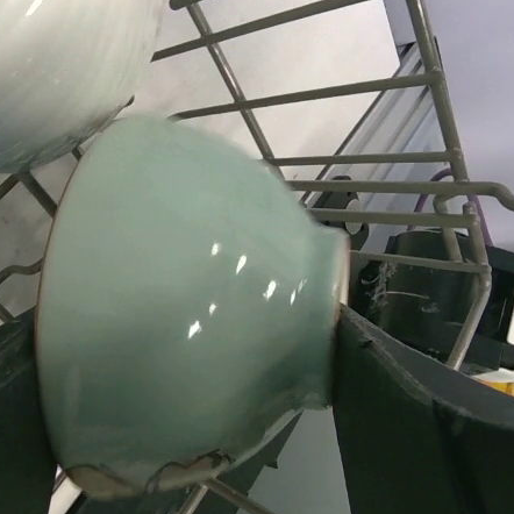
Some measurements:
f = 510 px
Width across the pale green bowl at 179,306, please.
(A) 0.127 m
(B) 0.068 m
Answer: (B) 0.068 m
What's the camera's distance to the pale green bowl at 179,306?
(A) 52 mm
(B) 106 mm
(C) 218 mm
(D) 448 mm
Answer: (B) 106 mm
